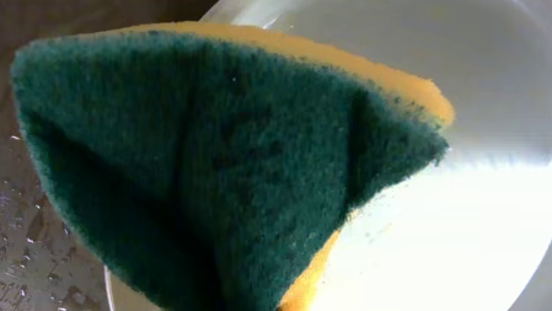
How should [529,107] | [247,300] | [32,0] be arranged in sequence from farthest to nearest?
[529,107]
[32,0]
[247,300]

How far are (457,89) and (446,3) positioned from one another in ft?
0.09

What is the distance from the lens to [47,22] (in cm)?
10.8

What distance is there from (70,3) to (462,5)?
0.12m

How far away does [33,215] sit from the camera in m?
0.12

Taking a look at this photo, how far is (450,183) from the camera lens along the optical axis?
150 millimetres

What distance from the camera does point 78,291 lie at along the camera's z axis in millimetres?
125

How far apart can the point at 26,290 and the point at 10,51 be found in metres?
0.07

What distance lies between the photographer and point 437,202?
15.1 centimetres

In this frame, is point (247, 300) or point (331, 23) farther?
point (331, 23)

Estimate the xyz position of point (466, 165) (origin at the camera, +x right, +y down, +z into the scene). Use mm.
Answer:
(69, 4, 150)

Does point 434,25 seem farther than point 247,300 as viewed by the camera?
Yes

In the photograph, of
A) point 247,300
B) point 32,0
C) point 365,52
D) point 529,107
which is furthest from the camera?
point 529,107

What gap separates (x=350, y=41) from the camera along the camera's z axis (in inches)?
5.03

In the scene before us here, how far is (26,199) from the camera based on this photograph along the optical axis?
0.12 meters

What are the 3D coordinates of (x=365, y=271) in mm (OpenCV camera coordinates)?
(33, 44, 151)

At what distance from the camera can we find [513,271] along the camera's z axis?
16.9 centimetres

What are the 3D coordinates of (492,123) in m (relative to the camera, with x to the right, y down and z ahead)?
(0.077, -0.011, 0.148)

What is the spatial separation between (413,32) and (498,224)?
8.4cm

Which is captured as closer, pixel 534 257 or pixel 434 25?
pixel 434 25

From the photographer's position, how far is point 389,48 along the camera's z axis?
0.13 meters

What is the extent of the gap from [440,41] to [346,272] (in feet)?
0.28

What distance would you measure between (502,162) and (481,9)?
5.6cm
